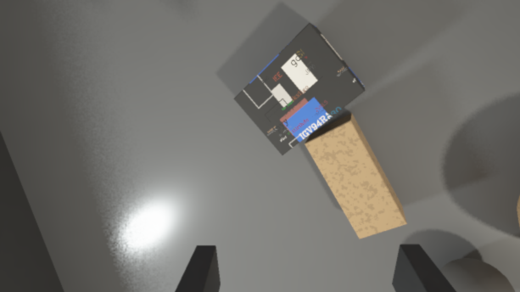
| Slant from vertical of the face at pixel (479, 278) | 24 deg |
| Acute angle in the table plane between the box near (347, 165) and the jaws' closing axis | 59 deg |
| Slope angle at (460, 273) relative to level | 79 deg |
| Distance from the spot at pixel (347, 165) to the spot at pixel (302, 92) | 3 inches |
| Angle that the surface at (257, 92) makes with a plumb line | 90 deg |
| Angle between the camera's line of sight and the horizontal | 64 deg |
